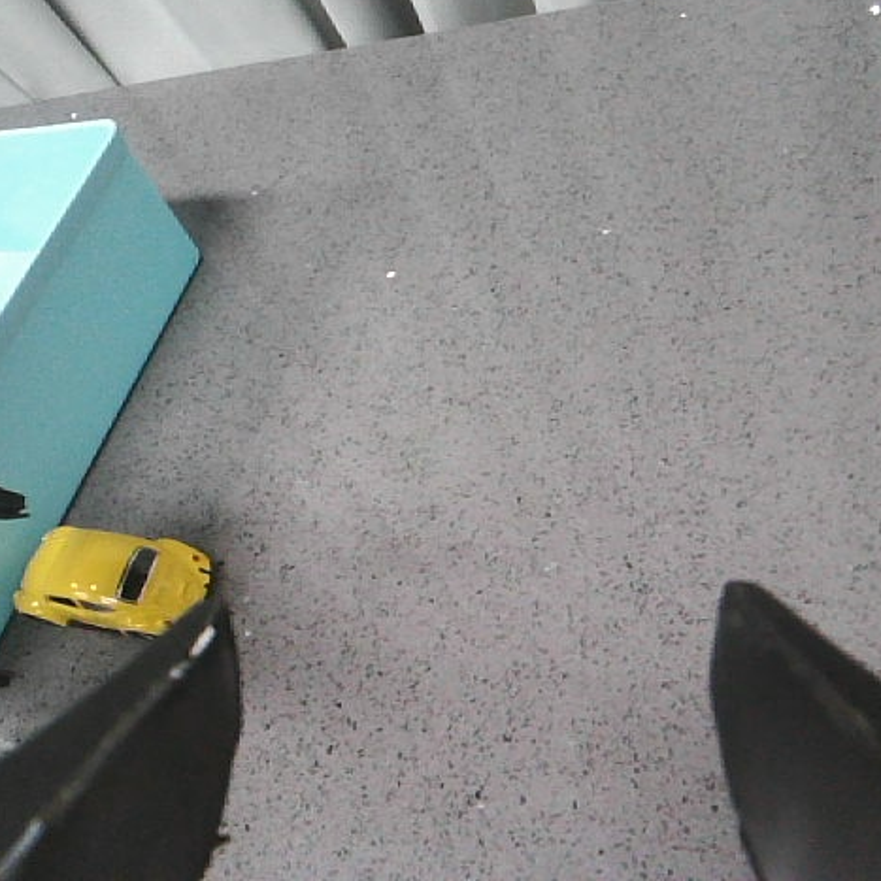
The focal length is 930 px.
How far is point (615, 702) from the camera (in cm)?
35.9
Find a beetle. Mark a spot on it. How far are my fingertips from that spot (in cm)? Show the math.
Where the fingertips would meet: at (493, 661), depth ~ 11.7 cm
Beetle: at (114, 580), depth ~ 43.0 cm
Ahead = object depth - fingertip depth = 43.0 - 11.7 = 31.3 cm
Right of the fingertips ~ -16.7 cm
Down from the fingertips ~ 4.8 cm
Distance = sqrt(ahead**2 + right**2 + down**2) = sqrt(31.3**2 + (-16.7)**2 + 4.8**2) = 35.8 cm
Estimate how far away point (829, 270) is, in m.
0.433
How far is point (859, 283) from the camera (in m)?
0.424
